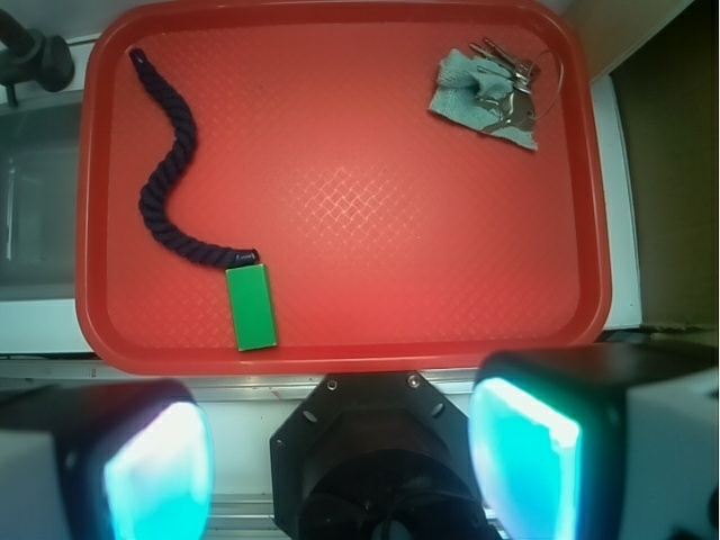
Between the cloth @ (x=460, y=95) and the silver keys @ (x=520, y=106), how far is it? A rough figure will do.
50 millimetres
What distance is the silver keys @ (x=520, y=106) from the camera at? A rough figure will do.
289 millimetres
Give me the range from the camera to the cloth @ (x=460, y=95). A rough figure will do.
285 millimetres
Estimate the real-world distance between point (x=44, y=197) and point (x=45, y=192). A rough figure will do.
4 millimetres
